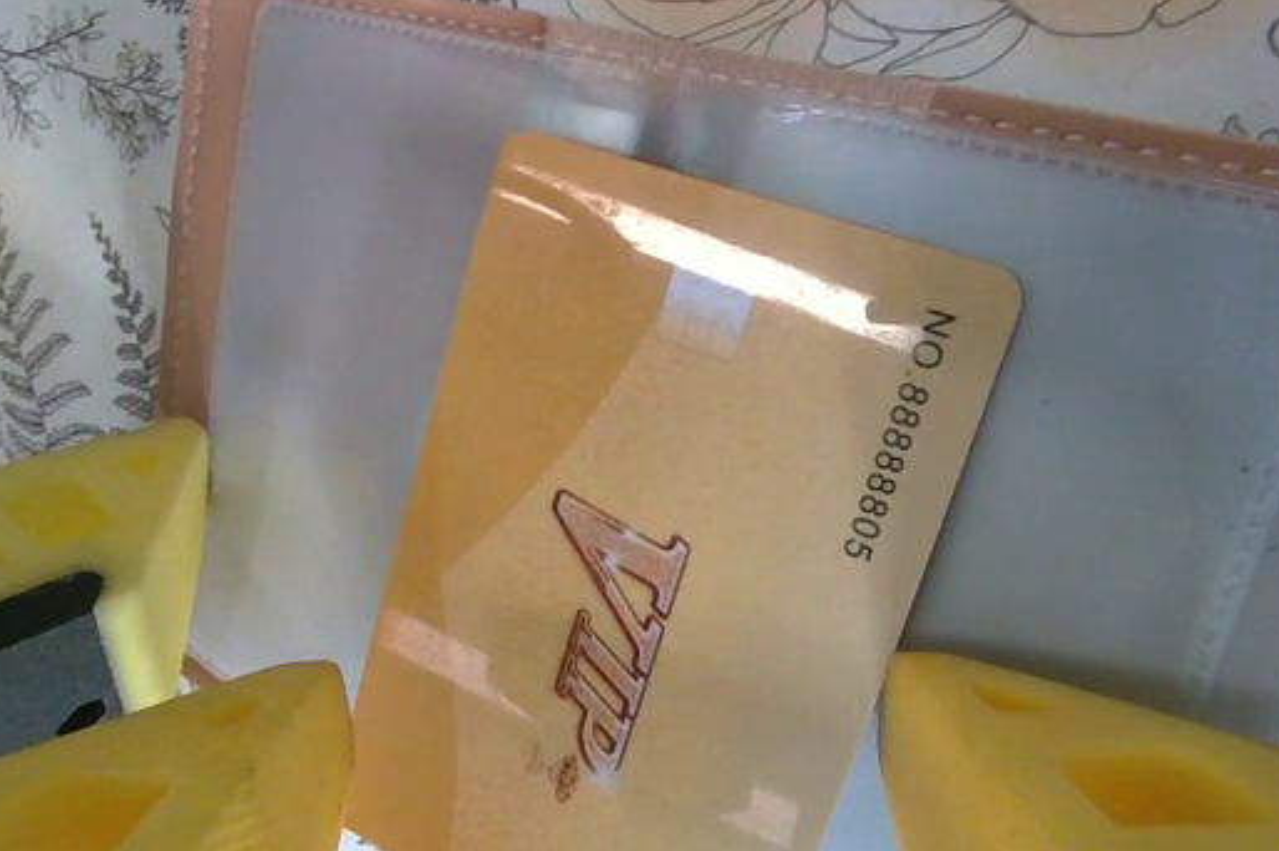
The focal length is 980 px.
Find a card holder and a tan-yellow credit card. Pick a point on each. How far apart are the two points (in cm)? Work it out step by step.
Card holder: pixel (1163, 541), depth ≈ 8.5 cm
Tan-yellow credit card: pixel (710, 391), depth ≈ 10.0 cm
Offset across the image ≈ 4.1 cm
Depth offset = 10.0 - 8.5 = 1.5 cm
Straight-line distance = sqrt(offset across the image^2 + depth offset^2) = sqrt(4.1^2 + 1.5^2) = 4.4 cm
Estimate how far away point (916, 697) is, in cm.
8.4
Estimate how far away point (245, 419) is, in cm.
13.8
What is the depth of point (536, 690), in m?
0.11
